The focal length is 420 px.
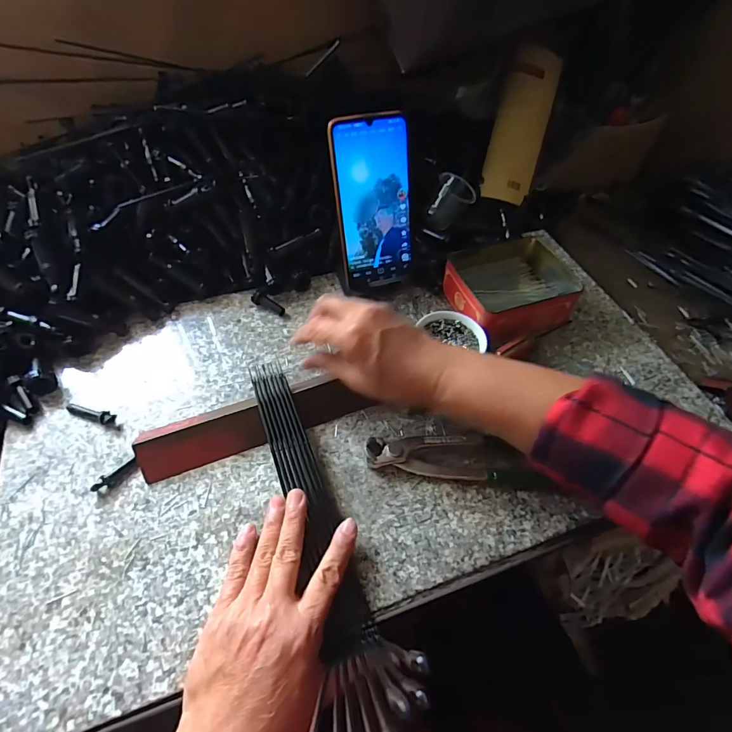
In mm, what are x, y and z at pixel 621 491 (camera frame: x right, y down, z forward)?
(164, 81, 268)

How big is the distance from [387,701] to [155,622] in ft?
0.912

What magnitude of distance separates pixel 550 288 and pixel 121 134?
0.521m

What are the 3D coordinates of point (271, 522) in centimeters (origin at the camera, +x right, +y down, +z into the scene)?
(-7.0, 11.7, 31.1)

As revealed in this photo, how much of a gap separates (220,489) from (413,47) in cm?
50.7

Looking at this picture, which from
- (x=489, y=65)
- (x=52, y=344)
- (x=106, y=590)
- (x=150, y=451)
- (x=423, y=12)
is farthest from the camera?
(x=489, y=65)

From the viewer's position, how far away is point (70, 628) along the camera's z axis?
284 mm

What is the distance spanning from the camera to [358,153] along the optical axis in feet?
1.309

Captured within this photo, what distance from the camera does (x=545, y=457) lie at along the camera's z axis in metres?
0.293

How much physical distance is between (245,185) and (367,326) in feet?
0.958

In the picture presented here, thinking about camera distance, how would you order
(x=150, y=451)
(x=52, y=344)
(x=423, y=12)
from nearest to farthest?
(x=150, y=451)
(x=52, y=344)
(x=423, y=12)

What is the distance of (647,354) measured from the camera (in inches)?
17.67

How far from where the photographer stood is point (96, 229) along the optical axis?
422mm

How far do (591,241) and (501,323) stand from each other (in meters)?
0.321

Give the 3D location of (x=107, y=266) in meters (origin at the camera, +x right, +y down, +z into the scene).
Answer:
(-0.265, -0.102, 0.429)

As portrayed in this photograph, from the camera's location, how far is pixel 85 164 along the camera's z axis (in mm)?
452

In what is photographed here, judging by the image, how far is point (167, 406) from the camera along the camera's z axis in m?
0.389

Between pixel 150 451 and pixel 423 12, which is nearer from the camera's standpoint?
pixel 150 451

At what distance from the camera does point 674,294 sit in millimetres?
548

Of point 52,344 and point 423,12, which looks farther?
point 423,12

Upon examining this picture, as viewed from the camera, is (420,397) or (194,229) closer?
(420,397)

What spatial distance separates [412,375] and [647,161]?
0.692 m

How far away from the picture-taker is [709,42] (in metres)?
0.600
